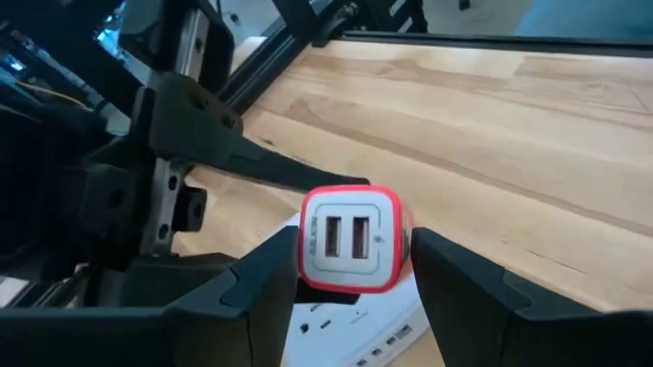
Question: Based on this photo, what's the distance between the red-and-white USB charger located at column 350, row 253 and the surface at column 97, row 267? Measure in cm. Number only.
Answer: 9.5

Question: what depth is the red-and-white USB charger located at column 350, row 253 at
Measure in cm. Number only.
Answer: 9.7

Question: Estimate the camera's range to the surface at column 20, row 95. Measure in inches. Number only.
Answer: 4.3

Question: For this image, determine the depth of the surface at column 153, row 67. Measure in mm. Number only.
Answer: 135

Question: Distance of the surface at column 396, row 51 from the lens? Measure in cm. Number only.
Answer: 37.3

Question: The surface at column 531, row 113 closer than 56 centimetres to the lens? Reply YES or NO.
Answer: YES

